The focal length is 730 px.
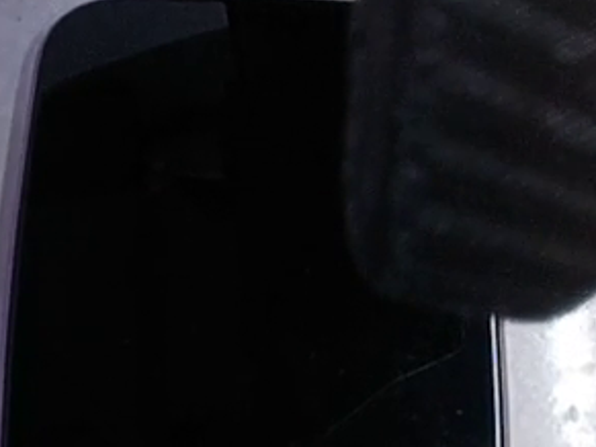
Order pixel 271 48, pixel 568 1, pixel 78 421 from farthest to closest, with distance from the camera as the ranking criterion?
1. pixel 271 48
2. pixel 78 421
3. pixel 568 1

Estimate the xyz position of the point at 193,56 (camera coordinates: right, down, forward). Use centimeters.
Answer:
(-1.6, -2.6, 11.0)

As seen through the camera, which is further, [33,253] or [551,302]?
[33,253]

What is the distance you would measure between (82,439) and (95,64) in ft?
0.188

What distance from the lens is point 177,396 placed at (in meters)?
0.093

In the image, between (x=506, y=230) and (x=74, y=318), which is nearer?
(x=506, y=230)

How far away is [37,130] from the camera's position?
106mm

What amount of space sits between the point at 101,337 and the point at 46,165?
0.092 ft

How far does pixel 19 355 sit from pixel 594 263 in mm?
79

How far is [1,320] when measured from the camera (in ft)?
0.338

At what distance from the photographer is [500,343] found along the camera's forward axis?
4.19 inches

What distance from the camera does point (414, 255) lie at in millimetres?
40

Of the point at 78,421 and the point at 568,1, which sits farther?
the point at 78,421

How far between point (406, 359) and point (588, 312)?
0.037 meters

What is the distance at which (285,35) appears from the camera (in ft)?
0.367

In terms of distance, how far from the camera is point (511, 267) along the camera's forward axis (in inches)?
1.60

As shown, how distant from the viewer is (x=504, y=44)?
34mm

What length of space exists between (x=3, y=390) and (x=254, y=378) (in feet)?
0.128

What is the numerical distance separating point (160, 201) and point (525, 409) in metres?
0.063

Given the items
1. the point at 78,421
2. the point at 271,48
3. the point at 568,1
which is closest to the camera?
the point at 568,1

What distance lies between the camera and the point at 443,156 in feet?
0.121

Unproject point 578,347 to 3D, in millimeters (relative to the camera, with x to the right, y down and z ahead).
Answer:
(45, 19, 109)

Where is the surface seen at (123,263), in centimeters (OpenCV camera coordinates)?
(-2.4, 0.5, 9.9)
